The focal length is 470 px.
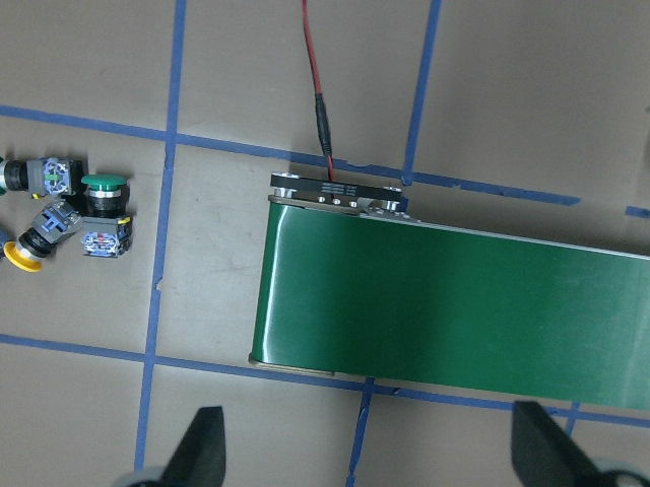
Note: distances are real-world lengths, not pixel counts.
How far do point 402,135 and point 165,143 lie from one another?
23.8 cm

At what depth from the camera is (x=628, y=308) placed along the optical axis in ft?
1.455

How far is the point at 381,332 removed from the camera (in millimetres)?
440

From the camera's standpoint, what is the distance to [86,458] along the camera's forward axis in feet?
1.744

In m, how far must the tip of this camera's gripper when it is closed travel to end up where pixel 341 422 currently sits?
0.401

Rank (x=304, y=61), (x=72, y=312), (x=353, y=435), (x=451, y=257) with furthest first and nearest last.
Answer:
(x=353, y=435)
(x=72, y=312)
(x=304, y=61)
(x=451, y=257)

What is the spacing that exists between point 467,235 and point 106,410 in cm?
42.9

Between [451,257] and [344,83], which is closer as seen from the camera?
[451,257]

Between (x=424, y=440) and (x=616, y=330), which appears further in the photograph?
(x=424, y=440)

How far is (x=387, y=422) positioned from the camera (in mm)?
536

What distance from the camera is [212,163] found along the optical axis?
47.5 centimetres

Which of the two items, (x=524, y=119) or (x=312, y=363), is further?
(x=524, y=119)

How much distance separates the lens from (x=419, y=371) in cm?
44.9

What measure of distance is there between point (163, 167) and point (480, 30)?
0.342m

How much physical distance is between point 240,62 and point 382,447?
44.5 centimetres

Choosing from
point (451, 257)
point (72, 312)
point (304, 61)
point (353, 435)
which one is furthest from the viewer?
point (353, 435)

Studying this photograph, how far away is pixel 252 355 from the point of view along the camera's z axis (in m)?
0.443

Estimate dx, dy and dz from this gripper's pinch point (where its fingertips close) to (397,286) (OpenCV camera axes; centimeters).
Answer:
(5.2, -2.0, 27.2)

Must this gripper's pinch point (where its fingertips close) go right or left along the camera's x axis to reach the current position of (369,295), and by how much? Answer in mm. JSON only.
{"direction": "right", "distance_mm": 26}

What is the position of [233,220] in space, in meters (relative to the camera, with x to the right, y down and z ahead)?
(-0.098, -0.026, 0.486)

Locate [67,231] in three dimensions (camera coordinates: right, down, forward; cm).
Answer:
(-25.1, -1.3, 45.4)

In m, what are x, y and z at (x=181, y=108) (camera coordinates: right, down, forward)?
(-0.144, -0.135, 0.463)

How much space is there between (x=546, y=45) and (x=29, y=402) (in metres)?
0.661

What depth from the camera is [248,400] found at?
52.5 cm

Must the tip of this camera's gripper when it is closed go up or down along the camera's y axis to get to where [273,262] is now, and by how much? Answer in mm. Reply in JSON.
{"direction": "up", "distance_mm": 42}

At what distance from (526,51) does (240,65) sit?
28.2 cm

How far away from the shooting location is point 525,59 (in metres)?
0.466
